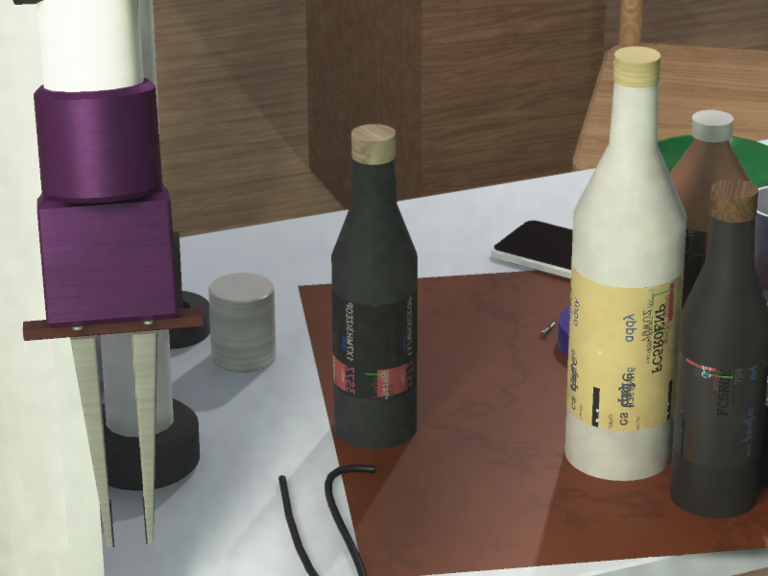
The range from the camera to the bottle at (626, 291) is 1.58 m.
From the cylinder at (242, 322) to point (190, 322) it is 0.61 m.
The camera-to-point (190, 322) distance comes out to 1.16 m.
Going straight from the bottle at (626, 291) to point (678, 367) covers 0.06 m.
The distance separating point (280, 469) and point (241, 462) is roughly 0.03 m.
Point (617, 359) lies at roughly 1.61 m from the camera.
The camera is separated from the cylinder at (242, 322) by 1.77 m.
